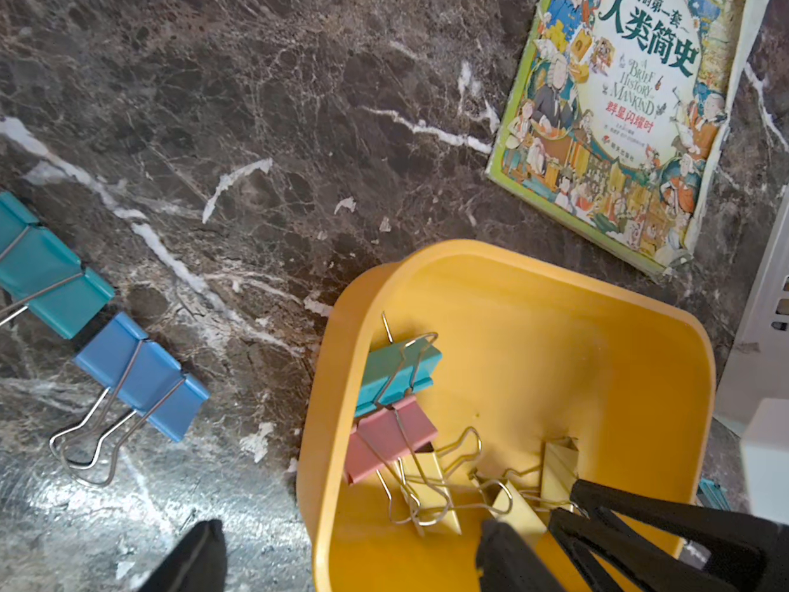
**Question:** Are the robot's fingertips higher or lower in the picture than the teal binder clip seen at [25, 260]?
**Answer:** lower

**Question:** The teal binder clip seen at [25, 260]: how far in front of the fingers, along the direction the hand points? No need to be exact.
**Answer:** 0.08m

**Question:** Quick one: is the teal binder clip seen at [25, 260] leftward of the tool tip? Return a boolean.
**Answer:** true

